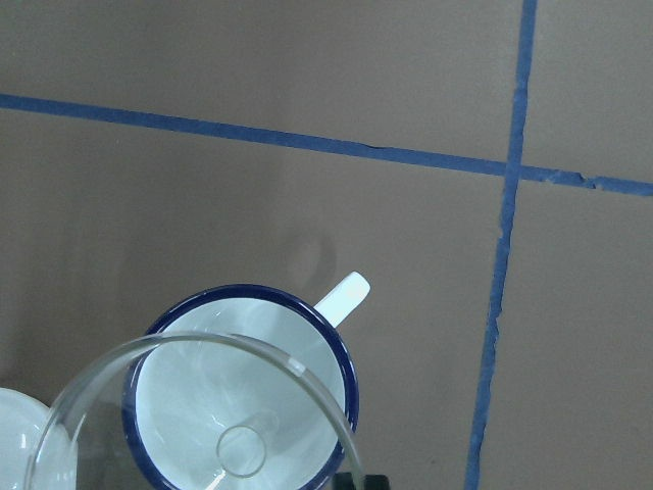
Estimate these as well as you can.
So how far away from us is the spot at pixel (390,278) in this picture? 324 mm
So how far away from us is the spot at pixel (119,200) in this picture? 325 mm
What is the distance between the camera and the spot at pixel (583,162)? 327 mm
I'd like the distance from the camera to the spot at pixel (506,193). 326 mm
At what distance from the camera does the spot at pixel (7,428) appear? 307 mm
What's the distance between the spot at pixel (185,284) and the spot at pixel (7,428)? 146 mm
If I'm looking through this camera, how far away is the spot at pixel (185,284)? 323 mm
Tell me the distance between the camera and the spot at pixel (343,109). 328 mm
